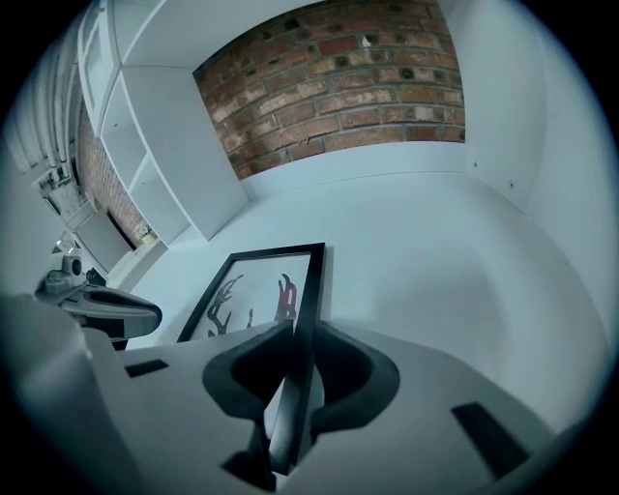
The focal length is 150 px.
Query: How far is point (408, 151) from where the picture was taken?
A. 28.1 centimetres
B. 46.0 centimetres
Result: A
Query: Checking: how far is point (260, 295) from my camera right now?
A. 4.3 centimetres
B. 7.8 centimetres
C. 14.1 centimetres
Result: C
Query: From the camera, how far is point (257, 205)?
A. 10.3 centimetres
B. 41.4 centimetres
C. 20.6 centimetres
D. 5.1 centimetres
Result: B
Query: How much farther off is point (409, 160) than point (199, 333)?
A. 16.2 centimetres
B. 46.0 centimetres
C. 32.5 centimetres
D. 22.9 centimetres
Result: A
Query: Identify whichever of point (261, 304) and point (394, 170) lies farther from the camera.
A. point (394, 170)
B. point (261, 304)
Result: A
